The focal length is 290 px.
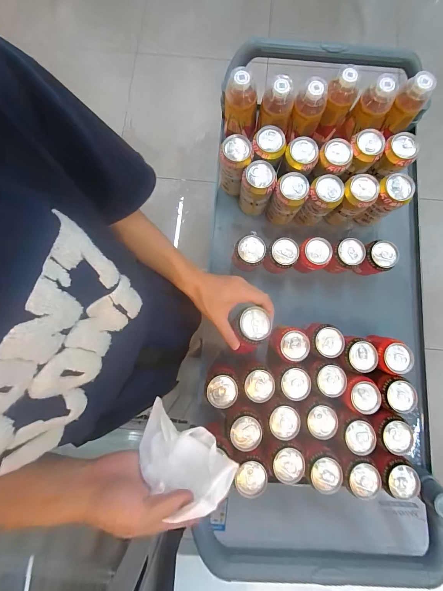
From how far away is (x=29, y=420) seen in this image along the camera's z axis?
30.0 cm

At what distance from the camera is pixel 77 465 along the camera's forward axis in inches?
15.66

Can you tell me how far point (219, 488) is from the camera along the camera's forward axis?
0.405 m

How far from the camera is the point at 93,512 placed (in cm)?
36.4

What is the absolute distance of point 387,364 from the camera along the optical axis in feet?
1.780

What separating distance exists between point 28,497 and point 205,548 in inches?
13.28

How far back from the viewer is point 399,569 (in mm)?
514

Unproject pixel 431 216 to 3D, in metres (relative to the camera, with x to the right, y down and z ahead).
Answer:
(1.112, -0.442, 1.374)

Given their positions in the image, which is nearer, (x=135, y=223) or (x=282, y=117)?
(x=135, y=223)

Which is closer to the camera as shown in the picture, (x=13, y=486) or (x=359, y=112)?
(x=13, y=486)

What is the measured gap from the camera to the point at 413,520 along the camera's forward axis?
0.750 metres

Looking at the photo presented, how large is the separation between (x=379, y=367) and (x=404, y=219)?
32.0 cm

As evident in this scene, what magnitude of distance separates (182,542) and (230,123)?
34.97 inches

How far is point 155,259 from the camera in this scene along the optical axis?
1.558 feet

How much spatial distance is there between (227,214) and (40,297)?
0.490 meters

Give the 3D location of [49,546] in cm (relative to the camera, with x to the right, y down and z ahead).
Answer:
(-36.1, 51.5, 77.1)

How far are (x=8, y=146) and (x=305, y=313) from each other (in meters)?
0.589

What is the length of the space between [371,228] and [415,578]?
61.7cm

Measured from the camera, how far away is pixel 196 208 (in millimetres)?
1525

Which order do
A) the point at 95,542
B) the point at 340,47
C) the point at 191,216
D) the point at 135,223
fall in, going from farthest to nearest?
the point at 191,216, the point at 95,542, the point at 340,47, the point at 135,223

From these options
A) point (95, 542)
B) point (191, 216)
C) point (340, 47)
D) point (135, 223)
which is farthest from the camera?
point (191, 216)

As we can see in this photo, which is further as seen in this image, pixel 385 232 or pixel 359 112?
pixel 385 232

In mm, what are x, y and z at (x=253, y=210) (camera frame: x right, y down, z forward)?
(74, -203, 613)
